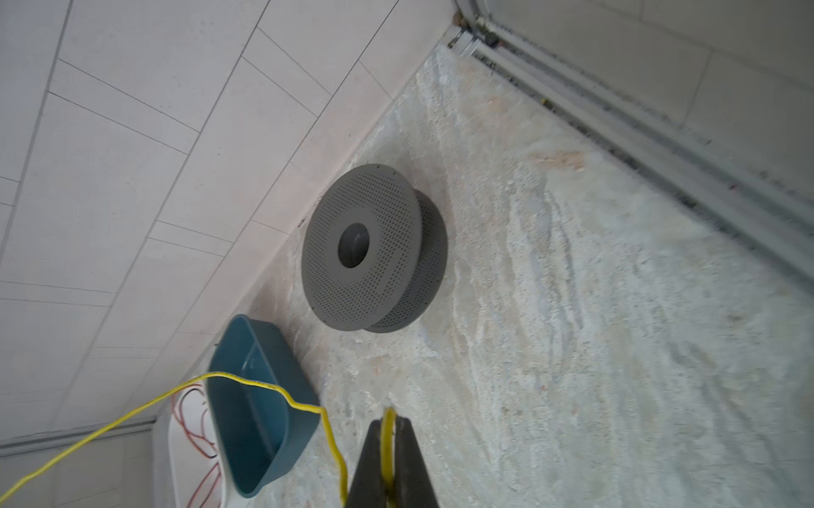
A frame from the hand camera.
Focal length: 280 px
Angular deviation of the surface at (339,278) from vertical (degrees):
87 deg
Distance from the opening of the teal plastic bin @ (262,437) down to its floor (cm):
6 cm
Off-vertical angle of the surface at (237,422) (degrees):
8 deg
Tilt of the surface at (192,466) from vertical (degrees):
10 deg
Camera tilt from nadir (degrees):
36 deg
